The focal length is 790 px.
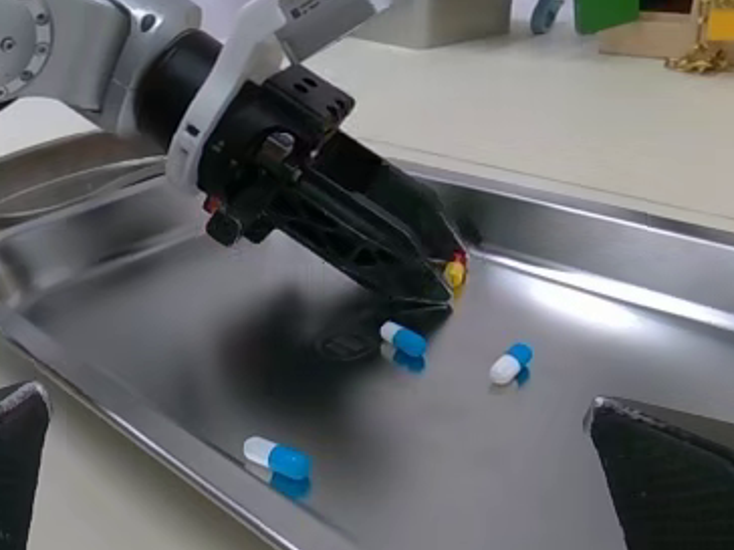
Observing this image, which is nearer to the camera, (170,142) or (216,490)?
(216,490)

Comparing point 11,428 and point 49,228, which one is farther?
point 49,228

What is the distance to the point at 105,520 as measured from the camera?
198 millimetres

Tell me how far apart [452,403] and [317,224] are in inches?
3.52

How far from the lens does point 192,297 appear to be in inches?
12.36

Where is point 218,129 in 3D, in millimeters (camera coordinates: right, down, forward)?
(-54, -52, 288)

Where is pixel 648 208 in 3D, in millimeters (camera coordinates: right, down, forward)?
(126, -29, 380)

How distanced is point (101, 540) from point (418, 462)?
89 mm

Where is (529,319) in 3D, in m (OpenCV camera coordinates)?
(0.057, 0.017, 0.291)

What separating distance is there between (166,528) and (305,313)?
12.0 centimetres

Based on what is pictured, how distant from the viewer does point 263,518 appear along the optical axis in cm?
16.6

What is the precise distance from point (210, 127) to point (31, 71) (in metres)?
0.070

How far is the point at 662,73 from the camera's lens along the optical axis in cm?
61.4

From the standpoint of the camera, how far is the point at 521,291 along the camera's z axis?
31.0 centimetres

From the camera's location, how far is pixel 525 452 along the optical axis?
22.4 cm

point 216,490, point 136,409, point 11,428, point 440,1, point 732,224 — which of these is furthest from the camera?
point 440,1

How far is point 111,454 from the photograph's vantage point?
224 mm

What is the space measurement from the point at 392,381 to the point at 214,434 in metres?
0.061

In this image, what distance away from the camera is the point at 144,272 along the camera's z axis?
33.5cm

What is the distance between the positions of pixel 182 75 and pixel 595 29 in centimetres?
44.7

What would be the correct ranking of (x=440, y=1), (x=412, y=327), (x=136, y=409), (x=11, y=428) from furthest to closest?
(x=440, y=1) → (x=412, y=327) → (x=136, y=409) → (x=11, y=428)

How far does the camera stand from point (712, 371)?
0.257 m

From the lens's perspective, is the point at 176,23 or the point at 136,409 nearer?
the point at 136,409
